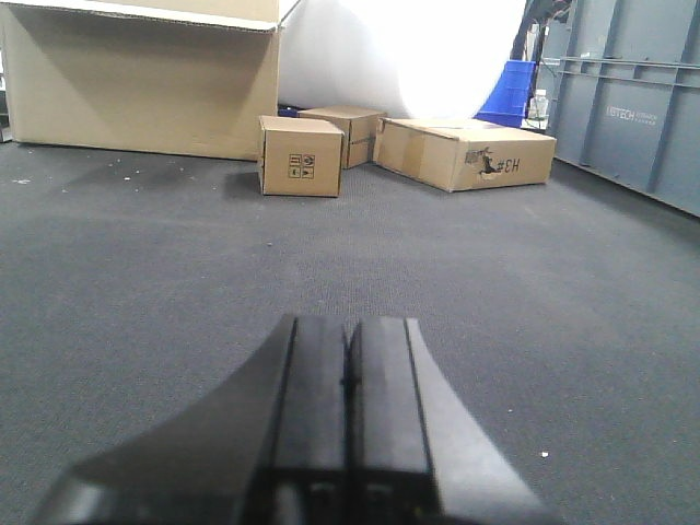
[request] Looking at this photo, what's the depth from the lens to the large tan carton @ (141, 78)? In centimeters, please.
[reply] Its depth is about 91.9 centimeters.
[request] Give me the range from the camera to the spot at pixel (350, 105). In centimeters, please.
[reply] 112.6 centimeters.
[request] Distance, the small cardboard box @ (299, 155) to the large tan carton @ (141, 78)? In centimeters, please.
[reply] approx 34.9 centimeters
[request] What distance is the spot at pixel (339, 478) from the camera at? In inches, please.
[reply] Close to 3.0 inches.
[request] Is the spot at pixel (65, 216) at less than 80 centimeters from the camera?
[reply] Yes
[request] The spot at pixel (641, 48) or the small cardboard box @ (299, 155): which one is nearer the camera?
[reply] Pretty sure it's the small cardboard box @ (299, 155).
